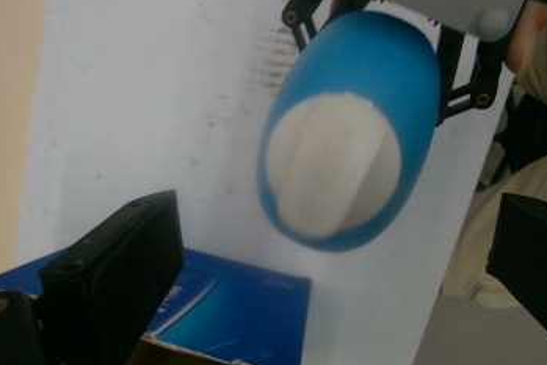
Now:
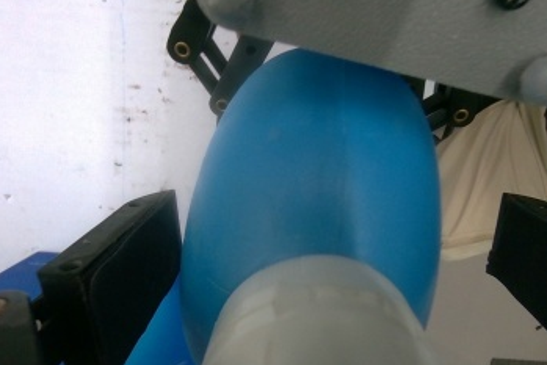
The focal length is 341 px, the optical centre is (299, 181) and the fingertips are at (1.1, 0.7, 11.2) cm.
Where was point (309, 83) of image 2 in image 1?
[403, 65]
